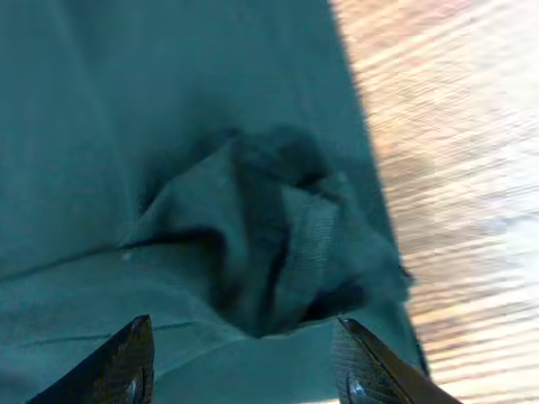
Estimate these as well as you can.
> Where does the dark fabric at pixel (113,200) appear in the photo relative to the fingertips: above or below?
Above.
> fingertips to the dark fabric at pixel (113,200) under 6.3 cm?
No.
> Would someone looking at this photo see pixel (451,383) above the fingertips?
No.
